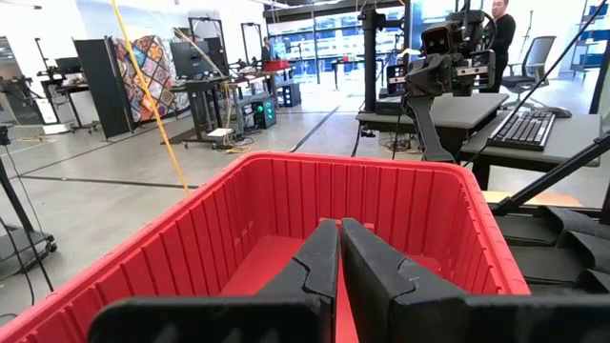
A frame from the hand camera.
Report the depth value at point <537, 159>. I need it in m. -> 0.894 m
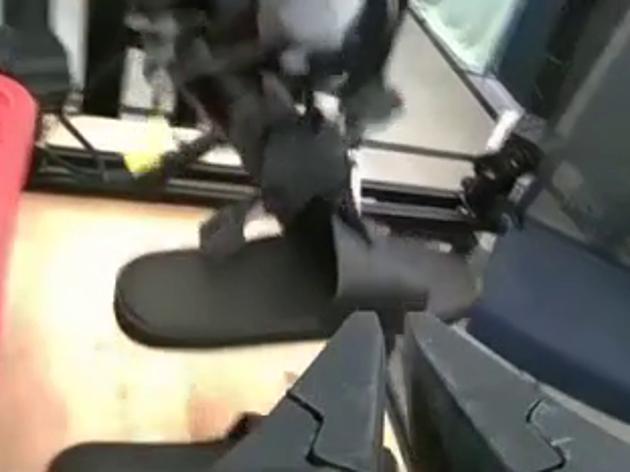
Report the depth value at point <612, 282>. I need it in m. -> 1.494 m
